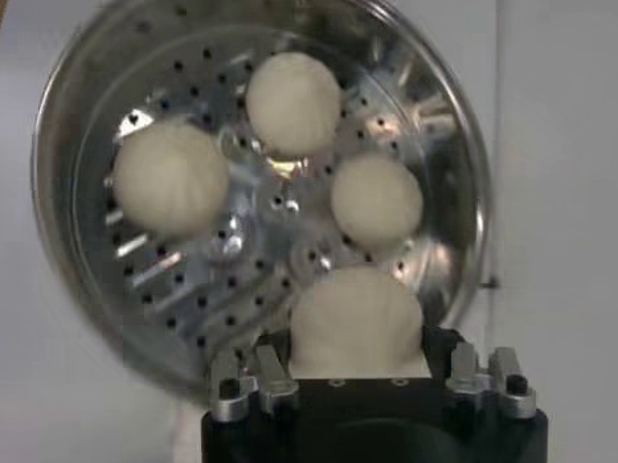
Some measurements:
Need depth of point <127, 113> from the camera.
Approximately 32.4cm.

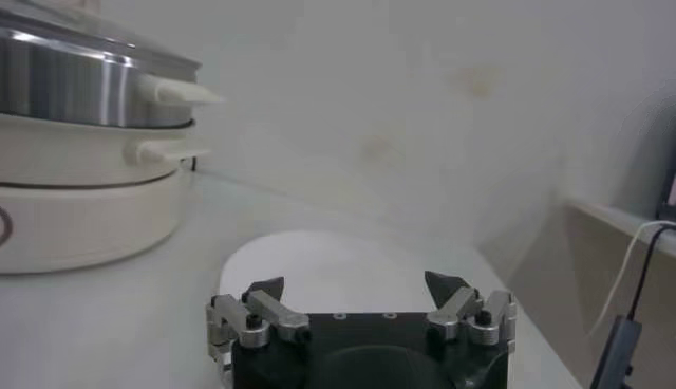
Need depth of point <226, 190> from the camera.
Approximately 67.6cm.

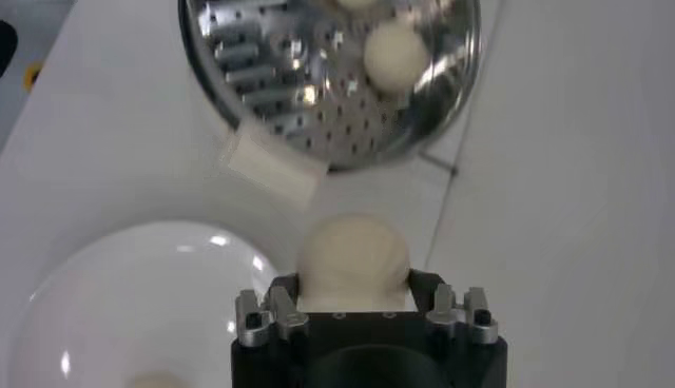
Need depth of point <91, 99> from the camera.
Approximately 40.9cm.

